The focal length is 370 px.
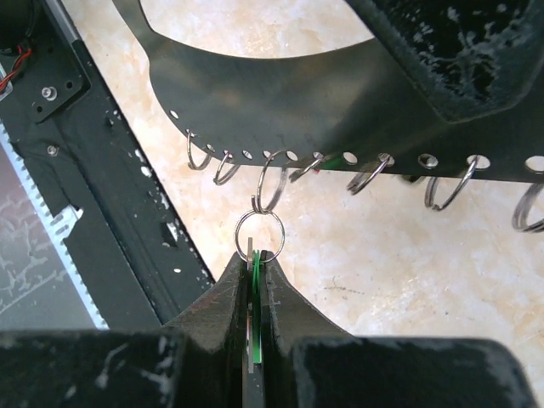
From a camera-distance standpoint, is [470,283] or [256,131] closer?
[256,131]

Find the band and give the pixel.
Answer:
(305, 111)

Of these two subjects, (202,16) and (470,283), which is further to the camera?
(202,16)

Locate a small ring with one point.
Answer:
(260, 234)

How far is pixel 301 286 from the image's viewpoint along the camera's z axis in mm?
311

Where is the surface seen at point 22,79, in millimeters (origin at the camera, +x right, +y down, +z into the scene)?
(-245, -122, 354)

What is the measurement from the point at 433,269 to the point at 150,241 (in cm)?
24.4

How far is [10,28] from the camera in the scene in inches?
12.89

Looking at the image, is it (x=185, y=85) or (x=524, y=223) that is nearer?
(x=185, y=85)

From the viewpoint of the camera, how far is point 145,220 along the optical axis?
1.109 feet

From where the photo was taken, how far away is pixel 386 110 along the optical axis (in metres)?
0.077

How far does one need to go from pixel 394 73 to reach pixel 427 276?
254mm

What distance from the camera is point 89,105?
1.138 ft

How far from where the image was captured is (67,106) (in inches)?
13.81

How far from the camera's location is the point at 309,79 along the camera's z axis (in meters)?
0.083

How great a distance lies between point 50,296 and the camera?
1.177 feet

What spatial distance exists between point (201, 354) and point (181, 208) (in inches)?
12.06

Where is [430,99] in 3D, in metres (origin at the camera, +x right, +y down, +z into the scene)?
(0.027, -0.017, 0.062)

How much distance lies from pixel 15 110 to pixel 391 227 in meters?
0.375
